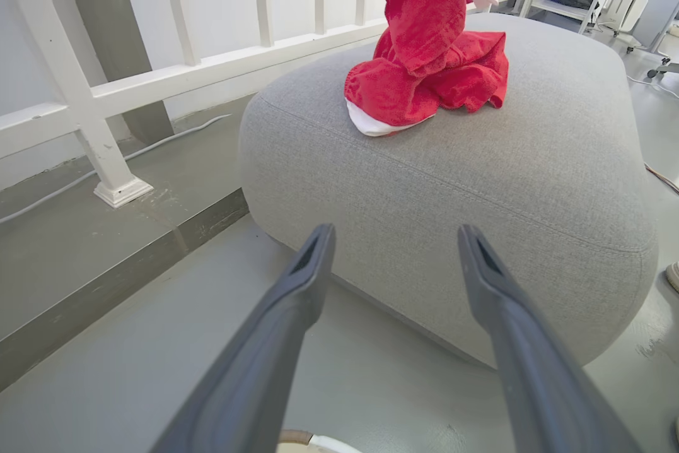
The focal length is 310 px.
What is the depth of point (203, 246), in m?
0.59
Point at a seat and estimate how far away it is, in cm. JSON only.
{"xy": [487, 182], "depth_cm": 31.4}
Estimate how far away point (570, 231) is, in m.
0.29
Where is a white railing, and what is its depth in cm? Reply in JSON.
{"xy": [77, 107], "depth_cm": 43.9}
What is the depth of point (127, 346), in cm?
44.0
